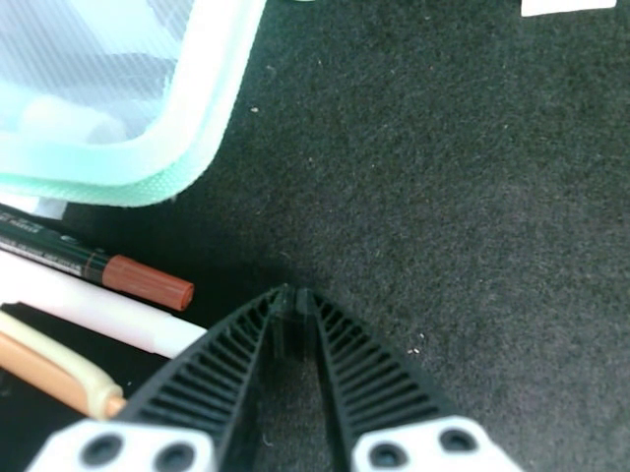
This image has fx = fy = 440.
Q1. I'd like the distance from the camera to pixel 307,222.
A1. 6.3 inches.

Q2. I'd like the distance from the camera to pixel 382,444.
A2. 3.1 inches.

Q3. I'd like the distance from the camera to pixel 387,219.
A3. 6.3 inches.

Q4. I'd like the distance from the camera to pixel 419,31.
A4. 6.6 inches.

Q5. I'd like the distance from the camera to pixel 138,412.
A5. 3.4 inches.

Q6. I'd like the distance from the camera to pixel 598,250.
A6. 6.2 inches.

